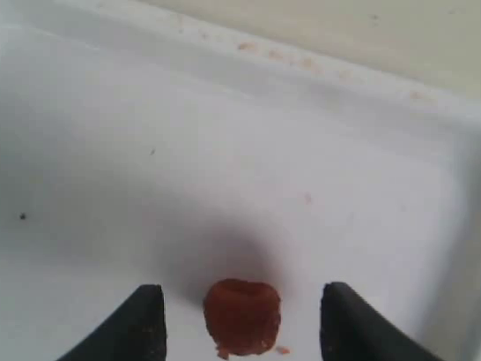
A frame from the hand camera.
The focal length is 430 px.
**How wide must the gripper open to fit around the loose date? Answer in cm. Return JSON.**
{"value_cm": 2.2}

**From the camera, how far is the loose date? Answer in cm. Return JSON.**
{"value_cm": 12.6}

